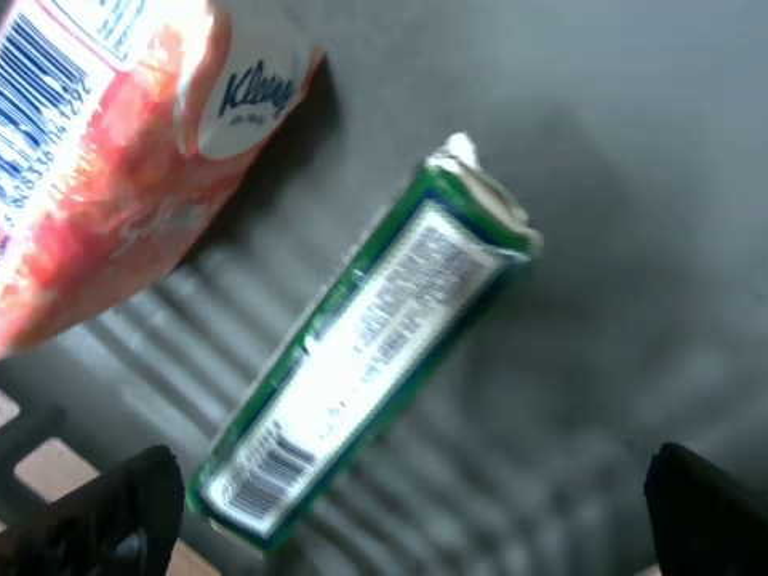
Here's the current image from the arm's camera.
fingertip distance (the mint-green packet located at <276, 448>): 3.1 centimetres
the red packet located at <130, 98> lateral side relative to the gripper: left
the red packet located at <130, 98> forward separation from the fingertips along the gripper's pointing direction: 0.5 centimetres
